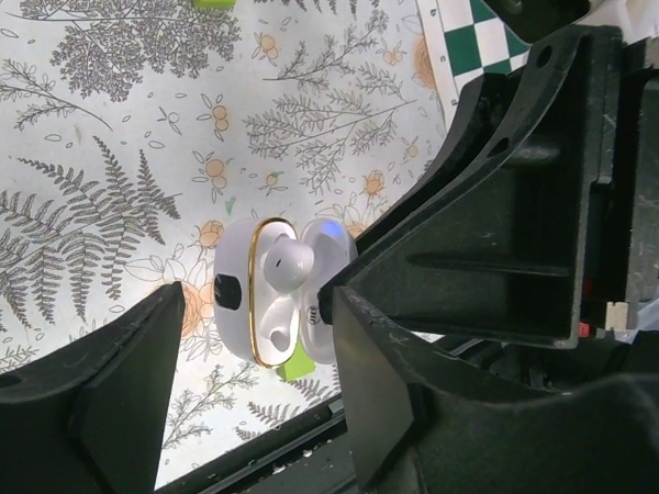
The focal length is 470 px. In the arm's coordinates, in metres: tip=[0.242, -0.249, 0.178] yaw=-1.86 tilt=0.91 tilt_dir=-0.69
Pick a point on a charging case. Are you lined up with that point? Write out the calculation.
Charging case: at (265, 318)
Going straight down, the gripper lands at: (234, 286)
Error right in the picture ~ 0.010 m
Error up in the picture ~ -0.012 m
Picture right, in the arm's axes = (cos(yaw), sin(yaw)) = (cos(-1.86), sin(-1.86)) = (-0.285, -0.958)
Picture up, in the arm's axes = (-sin(yaw), cos(yaw)) = (0.958, -0.285)
Move = error right * picture right + error up * picture up = 0.010 * (-0.285, -0.958) + (-0.012) * (0.958, -0.285) = (-0.014, -0.006) m
Target = tip + move = (0.242, -0.249) + (-0.014, -0.006) = (0.228, -0.255) m
Length of the move = sqrt((-0.014)**2 + (-0.006)**2) = 0.015 m
Lined up (within 0.02 m)? 0.015 < 0.02, so yes
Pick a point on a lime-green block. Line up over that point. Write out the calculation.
Lime-green block: at (297, 372)
Going straight down, the gripper lands at: (234, 286)
Error right in the picture ~ 0.110 m
Error up in the picture ~ -0.093 m
Picture right, in the arm's axes = (cos(yaw), sin(yaw)) = (cos(-1.86), sin(-1.86)) = (-0.285, -0.958)
Picture up, in the arm's axes = (-sin(yaw), cos(yaw)) = (0.958, -0.285)
Move = error right * picture right + error up * picture up = 0.110 * (-0.285, -0.958) + (-0.093) * (0.958, -0.285) = (-0.120, -0.079) m
Target = tip + move = (0.242, -0.249) + (-0.120, -0.079) = (0.122, -0.328) m
Length of the move = sqrt((-0.120)**2 + (-0.079)**2) = 0.144 m
Lined up before the move (within 0.02 m)? 0.144 >= 0.02, so no
